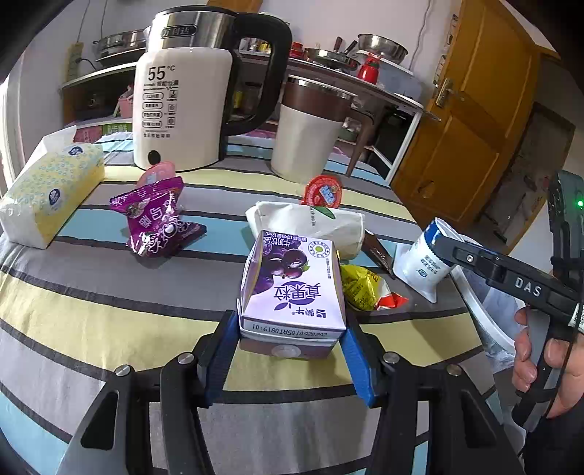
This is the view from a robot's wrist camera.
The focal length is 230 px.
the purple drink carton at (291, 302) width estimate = 5.3 cm
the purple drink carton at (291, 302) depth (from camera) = 10.9 cm
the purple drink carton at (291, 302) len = 7.5 cm
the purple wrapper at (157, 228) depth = 13.7 cm
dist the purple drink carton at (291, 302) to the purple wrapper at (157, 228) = 10.6 cm
